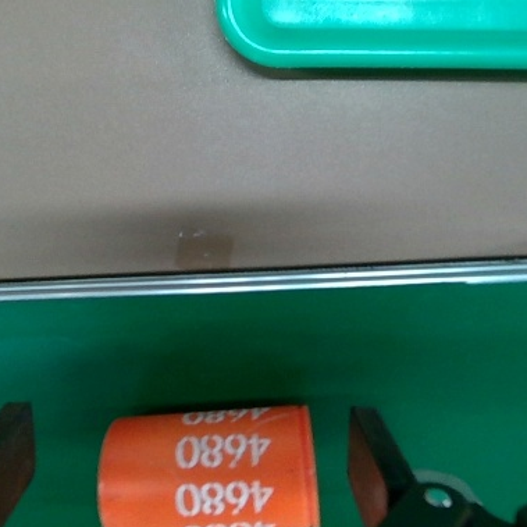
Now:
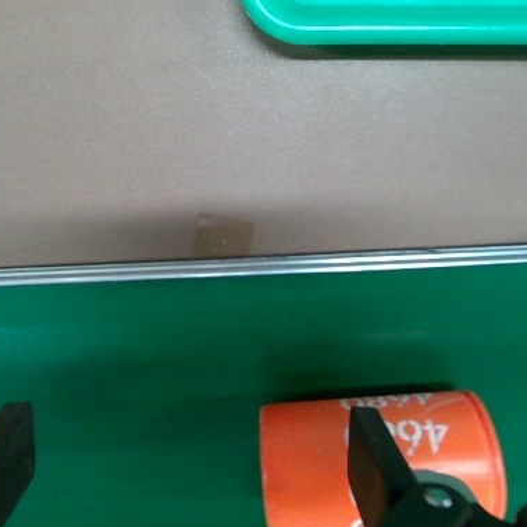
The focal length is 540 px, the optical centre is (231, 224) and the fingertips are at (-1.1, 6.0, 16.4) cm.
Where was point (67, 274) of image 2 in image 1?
[57, 289]
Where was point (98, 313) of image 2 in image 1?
[88, 325]
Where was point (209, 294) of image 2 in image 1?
[197, 308]
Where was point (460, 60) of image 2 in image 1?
[432, 81]
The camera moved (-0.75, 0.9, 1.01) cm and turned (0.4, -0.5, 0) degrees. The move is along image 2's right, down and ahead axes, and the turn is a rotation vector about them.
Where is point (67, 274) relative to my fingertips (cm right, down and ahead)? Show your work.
In image 1: (57, 289)
Lens distortion: small
With the camera's turn undone = (57, 289) rotated by (-0.4, 0.5, 0) degrees = (62, 293)
Disparity in y = 293 - 274 = 19 px
Pixels from centre = 293 - 224 = 69 px
Depth = (focal length * move down - pixels from centre * move ahead) / disparity = (540 * 0.9 - 69 * 1.01) / 19 = (486 - 69.69) / 19 = 416.31 / 19 = 21.9 cm
Right of the camera = (x - centre x) * depth / focal length = (67 - 231) * 21.9 / 540 = -6.7 cm
Down from the camera = (y - centre y) * depth / focal length = (274 - 224) * 21.9 / 540 = 2.0 cm
Offset = (right, down, depth) - fingertips = (-6.7, 2.0, 21.9) - (-1.1, 6.0, 16.4) = (-5.6, -4.0, 5.5) cm
If I closed now, would that point be between the fingertips? no
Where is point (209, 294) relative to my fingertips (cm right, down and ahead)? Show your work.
In image 1: (197, 308)
Lens distortion: small
With the camera's turn undone = (197, 308) rotated by (-0.4, 0.5, 0) degrees = (202, 312)
Disparity in y = 312 - 294 = 18 px
Pixels from centre = 312 - 224 = 88 px
Depth = (focal length * move down - pixels from centre * move ahead) / disparity = (540 * 0.9 - 88 * 1.01) / 18 = (486 - 88.88) / 18 = 397.12 / 18 = 22.1 cm
Right of the camera = (x - centre x) * depth / focal length = (209 - 231) * 22.1 / 540 = -0.9 cm
Down from the camera = (y - centre y) * depth / focal length = (294 - 224) * 22.1 / 540 = 2.9 cm
Offset = (right, down, depth) - fingertips = (-0.9, 2.9, 22.1) - (-1.1, 6.0, 16.4) = (0.2, -3.1, 5.7) cm
If I closed now, would that point be between the fingertips? no
